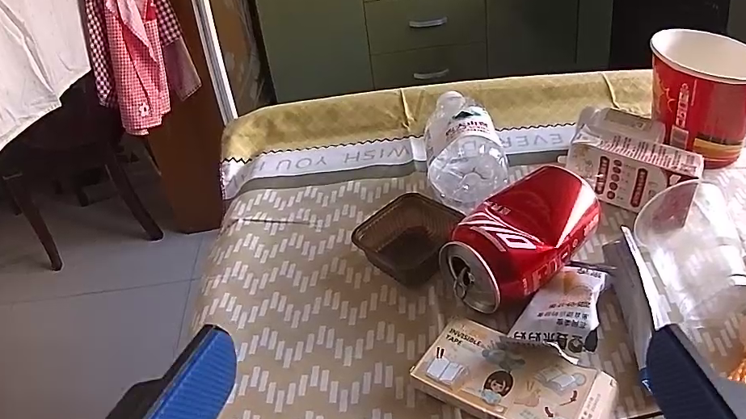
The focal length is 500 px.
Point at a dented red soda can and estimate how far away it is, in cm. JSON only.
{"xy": [520, 237], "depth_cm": 30.8}
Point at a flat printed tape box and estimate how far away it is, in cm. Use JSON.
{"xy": [514, 391], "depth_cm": 26.6}
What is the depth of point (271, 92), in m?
1.920
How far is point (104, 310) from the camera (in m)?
1.260
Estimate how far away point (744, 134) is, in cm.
42.4
